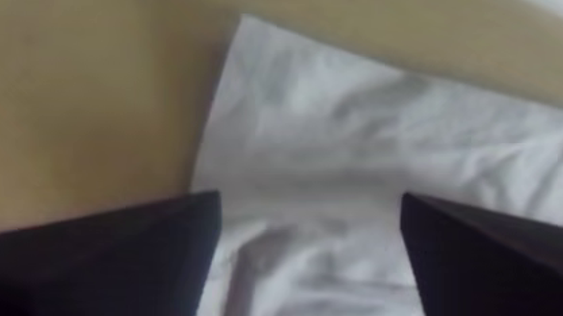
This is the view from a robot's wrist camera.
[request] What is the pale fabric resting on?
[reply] The pale fabric is lying on a tan surface.
[request] How far from the camera would you say point (x=412, y=46) is (mm)? Just the number.
[reply] 283
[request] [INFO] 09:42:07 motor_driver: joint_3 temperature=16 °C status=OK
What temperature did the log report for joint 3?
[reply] The log reported 16 °C for joint 3.
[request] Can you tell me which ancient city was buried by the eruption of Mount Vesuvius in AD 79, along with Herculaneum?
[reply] Pompeii
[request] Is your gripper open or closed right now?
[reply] My gripper is open, with a wide gap between its two dark fingers.
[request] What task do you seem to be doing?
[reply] I seem to be handling a piece of cloth, perhaps to pick it up, fold it or smooth it out.
[request] How far is point (x=131, y=103) from where the picture was taken (mm)? Just the number.
[reply] 200
[request] Guess how far the spot at (x=370, y=130) is from the lens. Measure in mm. Just the number.
[reply] 227
